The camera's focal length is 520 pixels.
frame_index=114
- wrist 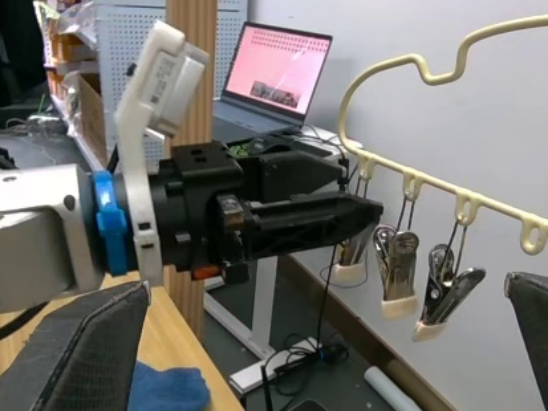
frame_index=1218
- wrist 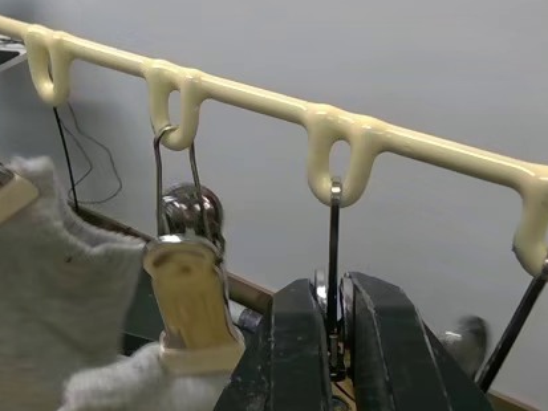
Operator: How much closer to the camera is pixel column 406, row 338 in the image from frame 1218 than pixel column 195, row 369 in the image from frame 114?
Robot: 0.39 meters
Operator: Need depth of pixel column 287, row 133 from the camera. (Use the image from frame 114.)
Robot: 1.23 meters
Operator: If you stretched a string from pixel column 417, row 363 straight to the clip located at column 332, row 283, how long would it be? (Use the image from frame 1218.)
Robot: 0.04 meters
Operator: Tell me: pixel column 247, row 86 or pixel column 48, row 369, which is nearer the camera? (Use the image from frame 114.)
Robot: pixel column 48, row 369
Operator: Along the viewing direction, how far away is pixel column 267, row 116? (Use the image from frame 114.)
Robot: 1.35 meters
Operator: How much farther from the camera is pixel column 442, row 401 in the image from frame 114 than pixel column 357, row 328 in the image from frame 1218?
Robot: 1.08 meters
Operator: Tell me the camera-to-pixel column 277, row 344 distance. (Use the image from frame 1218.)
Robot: 0.07 meters
